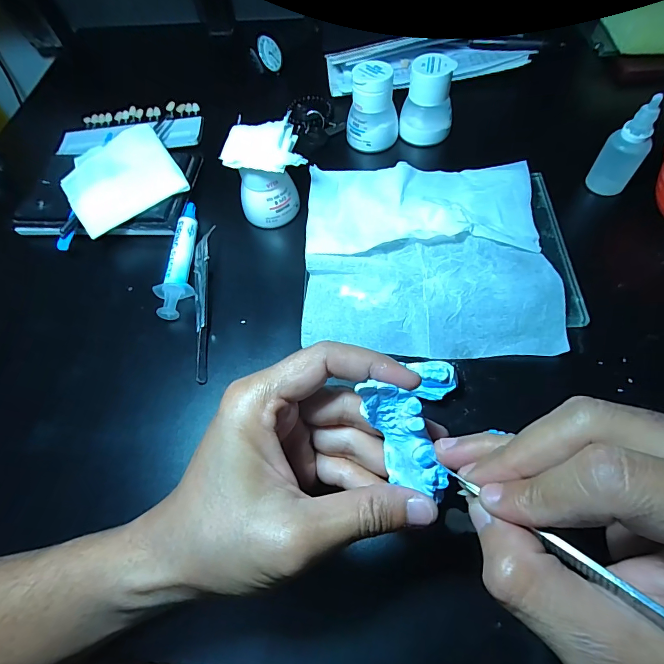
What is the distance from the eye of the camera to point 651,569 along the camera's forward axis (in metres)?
0.122

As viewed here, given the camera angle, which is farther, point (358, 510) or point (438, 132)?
point (438, 132)

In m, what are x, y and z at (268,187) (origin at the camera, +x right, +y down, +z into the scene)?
(-0.051, -0.116, 0.316)

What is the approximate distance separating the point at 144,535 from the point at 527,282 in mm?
272

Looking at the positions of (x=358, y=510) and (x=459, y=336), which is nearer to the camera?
(x=358, y=510)

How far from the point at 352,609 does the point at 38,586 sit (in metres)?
0.149

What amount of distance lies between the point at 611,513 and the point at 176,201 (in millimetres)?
365

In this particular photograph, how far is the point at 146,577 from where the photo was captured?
16.4 centimetres

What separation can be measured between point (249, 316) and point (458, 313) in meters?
0.167

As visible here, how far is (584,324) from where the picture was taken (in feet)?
0.906

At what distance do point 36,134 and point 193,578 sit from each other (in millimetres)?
583

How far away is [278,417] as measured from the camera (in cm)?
17.8

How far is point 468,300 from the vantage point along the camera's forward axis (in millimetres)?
277

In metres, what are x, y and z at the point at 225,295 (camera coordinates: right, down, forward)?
(-0.089, -0.031, 0.330)

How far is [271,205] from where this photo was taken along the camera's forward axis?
32.7cm

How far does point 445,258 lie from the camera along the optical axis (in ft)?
0.980

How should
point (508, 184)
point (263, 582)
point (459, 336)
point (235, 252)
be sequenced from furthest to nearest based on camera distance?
point (235, 252)
point (508, 184)
point (459, 336)
point (263, 582)

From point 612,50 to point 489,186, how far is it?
254 millimetres

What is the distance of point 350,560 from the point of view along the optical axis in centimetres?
22.1

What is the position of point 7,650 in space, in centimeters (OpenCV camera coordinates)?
(-13.4, 13.2, 16.3)

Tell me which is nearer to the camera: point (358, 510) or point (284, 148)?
point (358, 510)

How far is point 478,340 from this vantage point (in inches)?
10.83

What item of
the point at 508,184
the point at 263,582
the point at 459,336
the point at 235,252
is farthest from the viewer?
the point at 235,252
